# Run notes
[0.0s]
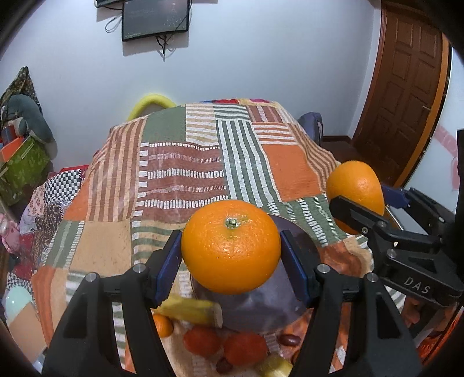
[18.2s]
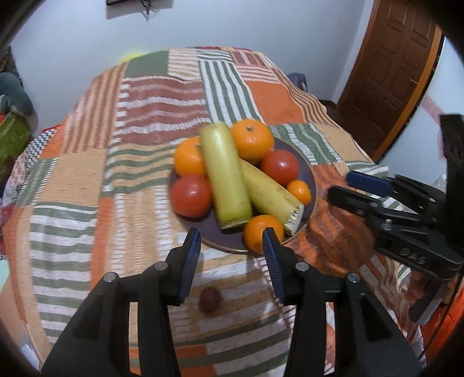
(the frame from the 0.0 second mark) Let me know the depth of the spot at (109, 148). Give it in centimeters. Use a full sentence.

Relative to the camera, the spot at (109, 148) sits at a depth of 35.6 cm.

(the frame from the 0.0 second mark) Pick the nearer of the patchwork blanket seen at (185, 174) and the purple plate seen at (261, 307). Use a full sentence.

Out of the patchwork blanket seen at (185, 174) and the purple plate seen at (261, 307), closest to the camera is the purple plate.

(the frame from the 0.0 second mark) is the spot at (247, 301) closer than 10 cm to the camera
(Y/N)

N

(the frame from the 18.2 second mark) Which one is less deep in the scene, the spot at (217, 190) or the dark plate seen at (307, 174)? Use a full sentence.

Between the dark plate seen at (307, 174) and the spot at (217, 190), the nearer to the camera turns out to be the spot at (217, 190).

